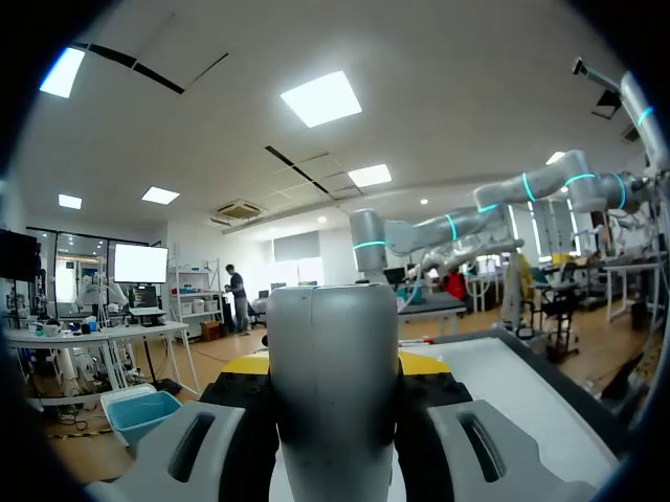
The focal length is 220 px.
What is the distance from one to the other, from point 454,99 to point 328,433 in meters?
2.564

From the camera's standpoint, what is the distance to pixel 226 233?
5.011 metres

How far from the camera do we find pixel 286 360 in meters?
0.073

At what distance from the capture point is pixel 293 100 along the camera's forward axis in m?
1.563

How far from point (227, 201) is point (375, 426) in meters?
4.225

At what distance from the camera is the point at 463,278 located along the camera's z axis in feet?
13.802

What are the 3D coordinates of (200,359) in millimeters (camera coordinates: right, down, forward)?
(-2062, 1488, 2555)

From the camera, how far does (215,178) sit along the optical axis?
8.924 ft

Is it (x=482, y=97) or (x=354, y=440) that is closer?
(x=354, y=440)

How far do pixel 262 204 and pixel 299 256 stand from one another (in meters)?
1.773

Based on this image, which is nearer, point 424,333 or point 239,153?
point 239,153

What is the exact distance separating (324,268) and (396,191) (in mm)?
2437

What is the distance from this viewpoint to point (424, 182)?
3.664 meters

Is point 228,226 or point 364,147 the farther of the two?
point 228,226

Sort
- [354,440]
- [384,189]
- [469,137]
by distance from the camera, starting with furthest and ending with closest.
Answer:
[384,189] > [469,137] > [354,440]

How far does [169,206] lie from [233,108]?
2749 mm

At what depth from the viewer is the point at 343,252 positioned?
513.4 centimetres

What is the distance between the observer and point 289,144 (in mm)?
2336

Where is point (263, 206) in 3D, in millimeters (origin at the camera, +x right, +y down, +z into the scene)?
(-1541, -1049, 4184)

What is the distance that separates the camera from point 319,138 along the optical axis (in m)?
2.308

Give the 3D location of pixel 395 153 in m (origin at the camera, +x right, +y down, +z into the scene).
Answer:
(0.755, -1.449, 2.734)

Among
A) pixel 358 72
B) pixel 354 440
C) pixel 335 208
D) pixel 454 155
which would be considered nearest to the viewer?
pixel 354 440

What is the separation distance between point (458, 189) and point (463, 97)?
2452 mm
